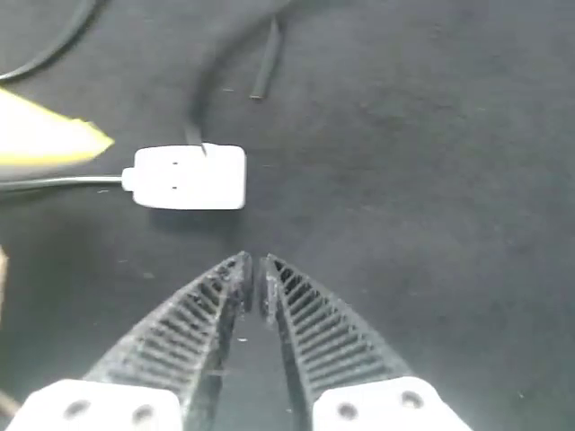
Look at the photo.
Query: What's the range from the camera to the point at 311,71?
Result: That's 0.215 meters.
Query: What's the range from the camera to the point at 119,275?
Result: That's 0.208 meters.
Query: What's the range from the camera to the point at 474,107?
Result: That's 0.216 meters.
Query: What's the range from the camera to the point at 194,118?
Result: That's 0.213 meters.
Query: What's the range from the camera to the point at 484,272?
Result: That's 0.213 meters.
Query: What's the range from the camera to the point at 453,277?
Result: That's 0.213 meters.
